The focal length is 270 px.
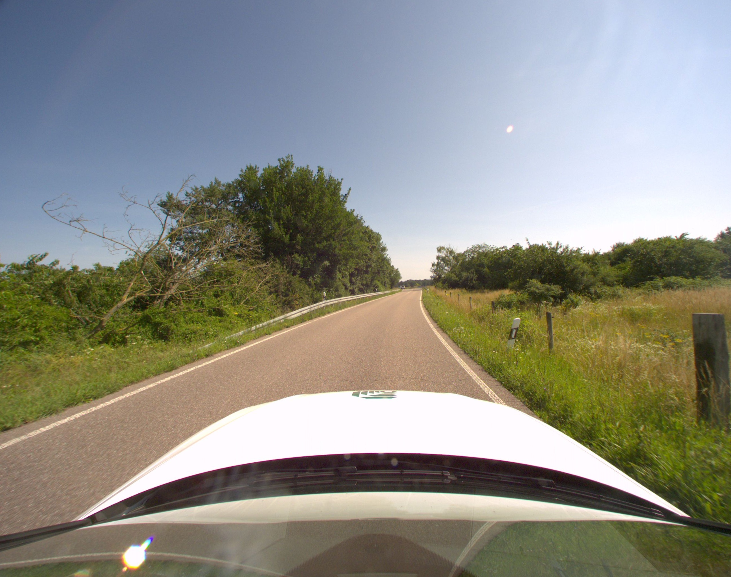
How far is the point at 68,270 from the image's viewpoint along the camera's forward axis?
9.52 m

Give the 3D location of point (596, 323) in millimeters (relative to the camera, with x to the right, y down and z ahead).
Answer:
(11102, 1786, 13467)

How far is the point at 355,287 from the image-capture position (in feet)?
117

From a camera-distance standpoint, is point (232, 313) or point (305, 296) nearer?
point (232, 313)

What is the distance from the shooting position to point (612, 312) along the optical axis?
549 inches

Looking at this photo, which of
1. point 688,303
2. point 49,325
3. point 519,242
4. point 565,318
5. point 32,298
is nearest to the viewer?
point 32,298

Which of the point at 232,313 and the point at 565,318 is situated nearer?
the point at 232,313

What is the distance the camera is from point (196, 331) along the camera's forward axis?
886 centimetres

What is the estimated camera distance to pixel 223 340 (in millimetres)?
7076

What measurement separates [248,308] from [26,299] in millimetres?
6478

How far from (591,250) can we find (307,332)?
205 ft

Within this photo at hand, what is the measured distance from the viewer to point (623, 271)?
39570mm

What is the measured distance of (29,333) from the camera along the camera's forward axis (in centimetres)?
650

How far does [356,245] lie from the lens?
23370mm

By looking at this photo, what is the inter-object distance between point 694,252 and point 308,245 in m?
40.2

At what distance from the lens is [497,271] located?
2058 inches

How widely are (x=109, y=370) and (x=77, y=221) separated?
5887 millimetres

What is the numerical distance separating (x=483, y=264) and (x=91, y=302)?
6956 centimetres

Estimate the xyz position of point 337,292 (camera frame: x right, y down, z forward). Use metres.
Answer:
(-3.92, 0.62, 32.13)

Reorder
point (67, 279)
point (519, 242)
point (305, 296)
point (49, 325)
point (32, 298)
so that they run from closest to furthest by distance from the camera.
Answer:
point (32, 298) < point (49, 325) < point (67, 279) < point (305, 296) < point (519, 242)

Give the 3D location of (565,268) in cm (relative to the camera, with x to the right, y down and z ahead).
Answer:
(1534, -146, 2155)

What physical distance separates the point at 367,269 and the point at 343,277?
6706 millimetres

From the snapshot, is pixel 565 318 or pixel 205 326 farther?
pixel 565 318
